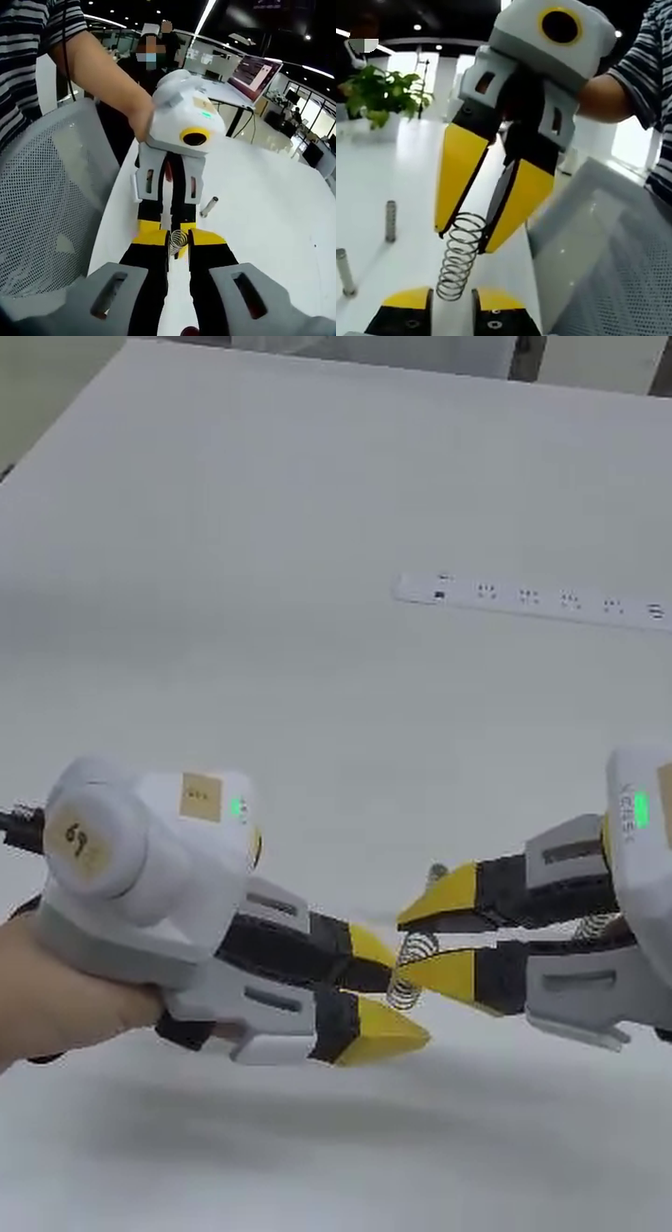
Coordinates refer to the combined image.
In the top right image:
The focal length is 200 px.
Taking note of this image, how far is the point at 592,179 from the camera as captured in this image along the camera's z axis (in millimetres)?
306

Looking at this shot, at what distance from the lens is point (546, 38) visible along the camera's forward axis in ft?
0.363

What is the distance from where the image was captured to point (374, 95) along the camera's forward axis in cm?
62.4

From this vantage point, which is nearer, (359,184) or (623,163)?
(359,184)

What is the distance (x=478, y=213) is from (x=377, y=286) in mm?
226

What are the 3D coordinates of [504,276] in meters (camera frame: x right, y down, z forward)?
(0.006, 0.131, 0.220)

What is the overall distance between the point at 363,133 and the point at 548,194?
0.995 metres

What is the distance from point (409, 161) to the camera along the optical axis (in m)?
0.536

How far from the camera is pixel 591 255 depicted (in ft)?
0.797

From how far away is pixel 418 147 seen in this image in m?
0.734

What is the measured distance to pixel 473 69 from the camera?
4.63 inches

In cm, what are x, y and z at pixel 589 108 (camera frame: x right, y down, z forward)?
(14.1, -9.7, 29.5)

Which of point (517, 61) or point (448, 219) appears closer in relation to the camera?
point (448, 219)

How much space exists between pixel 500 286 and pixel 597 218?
0.171m

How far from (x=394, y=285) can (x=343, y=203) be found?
0.648ft

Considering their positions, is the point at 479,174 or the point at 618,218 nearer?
the point at 618,218

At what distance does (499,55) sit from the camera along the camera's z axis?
131 millimetres
